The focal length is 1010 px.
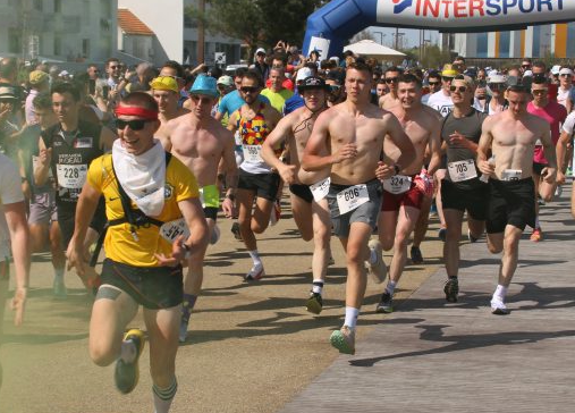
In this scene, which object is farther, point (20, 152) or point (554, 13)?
point (554, 13)

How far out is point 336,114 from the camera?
25.6 feet

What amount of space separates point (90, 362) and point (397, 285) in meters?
3.91

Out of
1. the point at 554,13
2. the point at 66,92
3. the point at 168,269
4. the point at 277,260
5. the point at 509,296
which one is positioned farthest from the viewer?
the point at 554,13

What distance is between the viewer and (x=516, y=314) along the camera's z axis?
8.59 m

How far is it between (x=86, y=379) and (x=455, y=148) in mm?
4428

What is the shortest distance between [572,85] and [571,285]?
9.83 meters

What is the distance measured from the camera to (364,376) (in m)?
6.57

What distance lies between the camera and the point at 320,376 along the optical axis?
256 inches

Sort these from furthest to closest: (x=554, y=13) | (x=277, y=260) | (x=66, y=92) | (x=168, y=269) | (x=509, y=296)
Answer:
(x=554, y=13)
(x=277, y=260)
(x=509, y=296)
(x=66, y=92)
(x=168, y=269)

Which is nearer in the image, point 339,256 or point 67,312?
point 67,312

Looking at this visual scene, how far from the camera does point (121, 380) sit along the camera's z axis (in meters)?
4.79

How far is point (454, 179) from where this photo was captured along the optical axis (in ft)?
30.0

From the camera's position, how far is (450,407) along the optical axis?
5910mm

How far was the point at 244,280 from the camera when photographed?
32.6 ft

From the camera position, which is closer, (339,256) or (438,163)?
(438,163)

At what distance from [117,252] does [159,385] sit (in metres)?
0.69

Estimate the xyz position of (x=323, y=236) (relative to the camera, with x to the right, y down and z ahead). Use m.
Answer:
(0.29, 0.24, 8.17)

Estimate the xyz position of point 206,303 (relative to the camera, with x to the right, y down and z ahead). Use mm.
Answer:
(-700, 842, 8824)

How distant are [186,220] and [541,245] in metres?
8.37

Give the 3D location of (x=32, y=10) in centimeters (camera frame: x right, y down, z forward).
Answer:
(-159, -122, 623)

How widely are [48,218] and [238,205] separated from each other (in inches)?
97.6

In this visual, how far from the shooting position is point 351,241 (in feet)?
23.6
